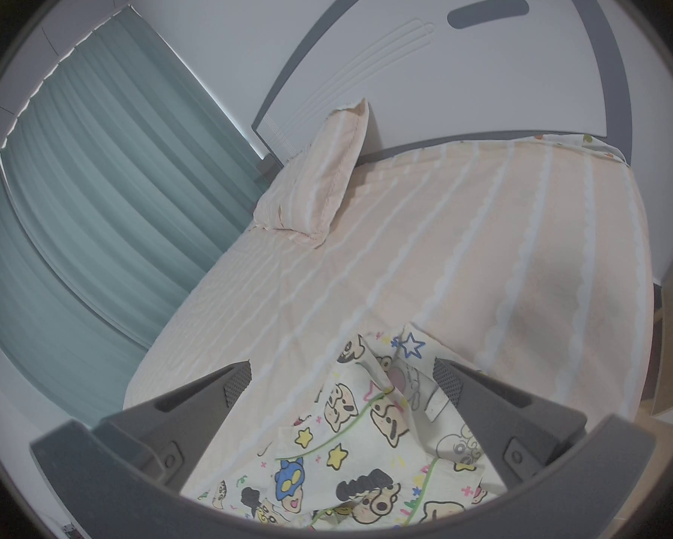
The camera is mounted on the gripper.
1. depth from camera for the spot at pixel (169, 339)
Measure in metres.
0.728 metres
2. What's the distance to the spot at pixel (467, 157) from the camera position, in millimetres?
327 millimetres
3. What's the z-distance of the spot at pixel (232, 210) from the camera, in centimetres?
135.4 centimetres
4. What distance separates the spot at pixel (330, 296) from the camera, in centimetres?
30.5 centimetres
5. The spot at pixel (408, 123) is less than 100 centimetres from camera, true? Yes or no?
yes
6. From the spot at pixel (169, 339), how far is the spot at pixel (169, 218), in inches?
33.4 inches
